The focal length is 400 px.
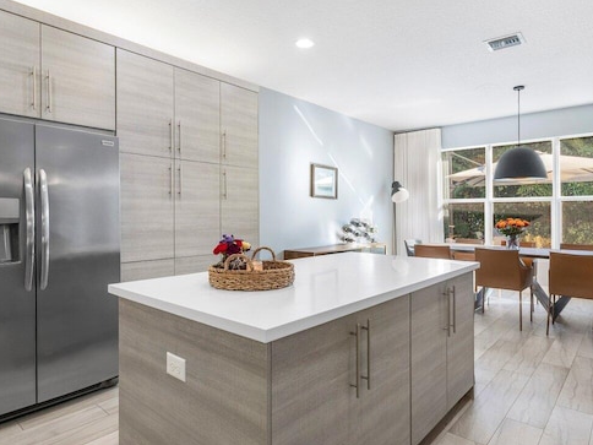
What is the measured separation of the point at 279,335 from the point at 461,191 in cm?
590

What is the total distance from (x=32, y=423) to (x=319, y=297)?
1.97 meters

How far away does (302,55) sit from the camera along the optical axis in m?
3.56

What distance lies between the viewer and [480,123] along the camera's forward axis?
19.8ft

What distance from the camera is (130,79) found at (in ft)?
9.40

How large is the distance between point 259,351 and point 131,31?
9.53 ft

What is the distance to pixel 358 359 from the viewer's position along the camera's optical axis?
147 cm

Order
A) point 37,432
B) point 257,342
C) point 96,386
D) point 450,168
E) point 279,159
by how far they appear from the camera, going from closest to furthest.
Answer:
1. point 257,342
2. point 37,432
3. point 96,386
4. point 279,159
5. point 450,168

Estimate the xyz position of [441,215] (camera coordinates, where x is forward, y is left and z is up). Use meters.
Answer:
(6.37, -2.32, 0.12)

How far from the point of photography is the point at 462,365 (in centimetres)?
238

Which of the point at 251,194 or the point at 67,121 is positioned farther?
the point at 251,194

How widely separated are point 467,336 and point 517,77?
3.01m

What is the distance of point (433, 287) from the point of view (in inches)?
80.8

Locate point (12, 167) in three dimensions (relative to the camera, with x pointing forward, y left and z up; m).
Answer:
(2.24, 1.58, 0.31)

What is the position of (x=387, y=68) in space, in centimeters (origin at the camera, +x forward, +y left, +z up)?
(385, -88, 149)

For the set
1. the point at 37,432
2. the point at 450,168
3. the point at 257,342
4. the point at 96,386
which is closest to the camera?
the point at 257,342

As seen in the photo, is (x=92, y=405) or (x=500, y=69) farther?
(x=500, y=69)

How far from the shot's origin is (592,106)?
5108mm

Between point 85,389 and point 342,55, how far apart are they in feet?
10.7

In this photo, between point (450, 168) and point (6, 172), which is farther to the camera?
point (450, 168)

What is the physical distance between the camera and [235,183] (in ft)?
11.9

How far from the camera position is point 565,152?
543 cm

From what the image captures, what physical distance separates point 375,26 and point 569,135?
382 cm
